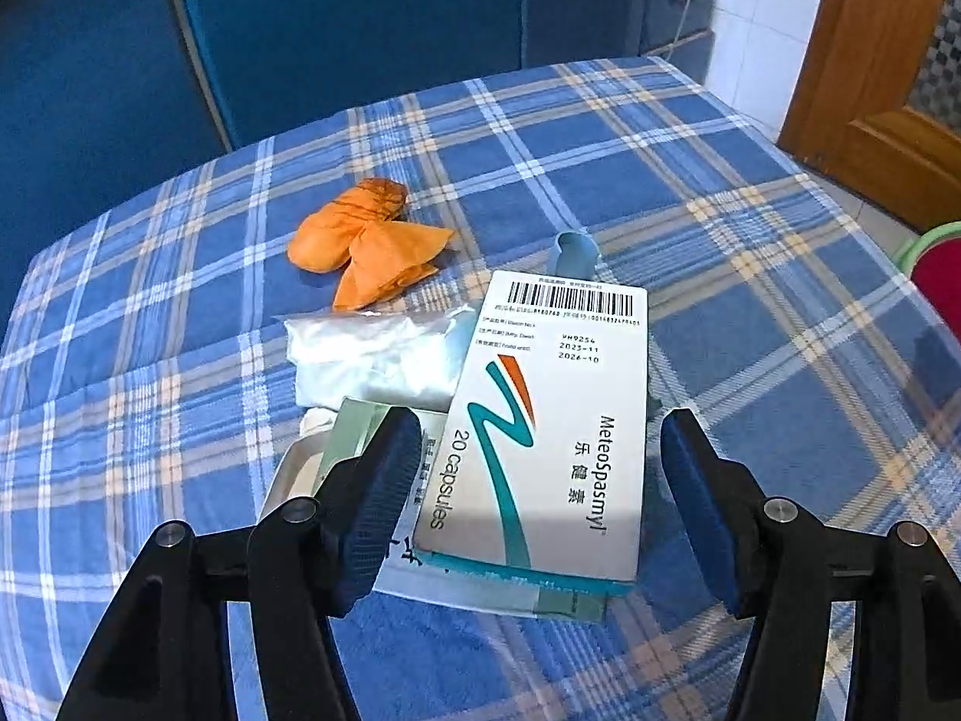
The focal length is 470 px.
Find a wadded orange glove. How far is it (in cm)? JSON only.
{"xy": [365, 245], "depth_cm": 18.5}
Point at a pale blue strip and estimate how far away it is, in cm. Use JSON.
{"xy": [575, 253], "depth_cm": 17.7}
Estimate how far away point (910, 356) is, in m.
0.17
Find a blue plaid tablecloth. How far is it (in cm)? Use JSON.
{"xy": [710, 168], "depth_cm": 25.0}
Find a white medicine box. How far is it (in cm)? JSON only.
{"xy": [549, 429], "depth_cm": 11.1}
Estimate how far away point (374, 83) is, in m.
0.53
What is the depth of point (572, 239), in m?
0.18
